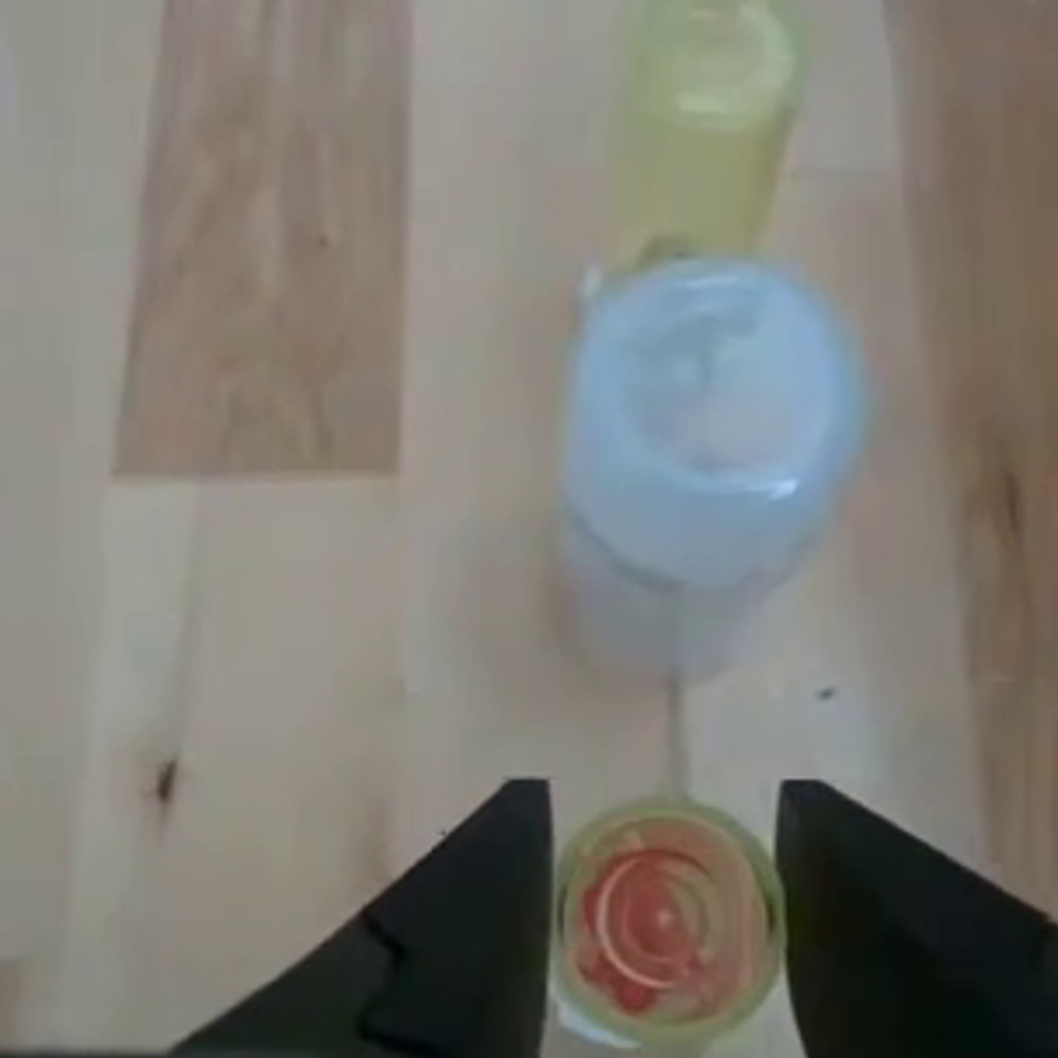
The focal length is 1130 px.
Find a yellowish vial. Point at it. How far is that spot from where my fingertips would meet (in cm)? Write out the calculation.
Where the fingertips would meet: pixel (666, 823), depth ~ 10.9 cm
Yellowish vial: pixel (715, 67), depth ~ 13.2 cm
Forward = object depth - fingertip depth = 13.2 - 10.9 = 2.3 cm
Right of the fingertips ~ 0.8 cm
Down from the fingertips ~ -8.5 cm
Distance = sqrt(forward**2 + right**2 + down**2) = sqrt(2.3**2 + 0.8**2 + (-8.5)**2) = 8.8 cm
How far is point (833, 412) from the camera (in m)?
0.118
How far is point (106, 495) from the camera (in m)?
0.181
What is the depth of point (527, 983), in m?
0.086
